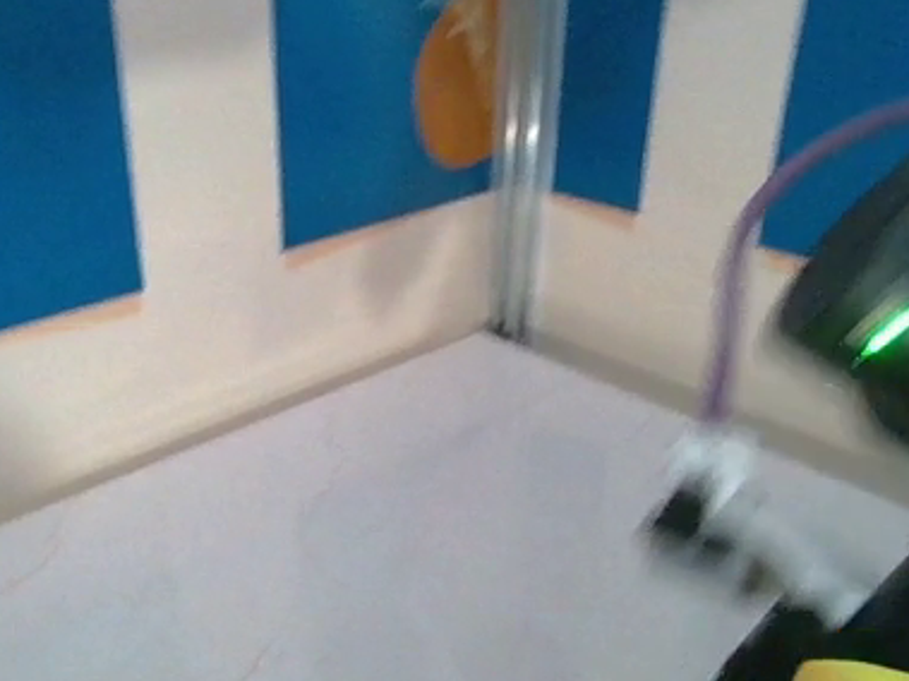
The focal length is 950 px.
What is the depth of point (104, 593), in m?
0.576
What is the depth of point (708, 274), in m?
0.795
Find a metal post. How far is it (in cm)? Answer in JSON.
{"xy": [531, 53], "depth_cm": 84.3}
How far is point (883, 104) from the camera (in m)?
0.653
